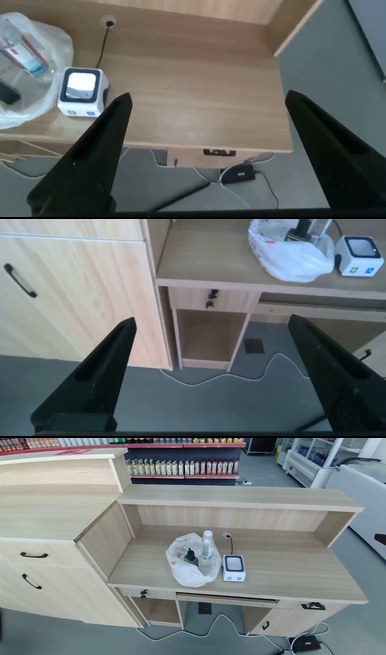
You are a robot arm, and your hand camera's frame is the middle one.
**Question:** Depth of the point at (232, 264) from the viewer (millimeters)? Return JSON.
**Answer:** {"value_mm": 625}

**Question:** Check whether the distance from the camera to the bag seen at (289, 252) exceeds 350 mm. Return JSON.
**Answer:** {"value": true}

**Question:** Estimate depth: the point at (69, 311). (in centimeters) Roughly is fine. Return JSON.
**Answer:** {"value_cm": 73}

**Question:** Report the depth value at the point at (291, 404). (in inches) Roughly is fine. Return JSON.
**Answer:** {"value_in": 42}

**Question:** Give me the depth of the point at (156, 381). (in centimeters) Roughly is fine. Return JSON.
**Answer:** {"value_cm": 111}

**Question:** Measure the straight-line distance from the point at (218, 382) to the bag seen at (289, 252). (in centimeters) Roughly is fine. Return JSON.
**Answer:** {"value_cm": 77}

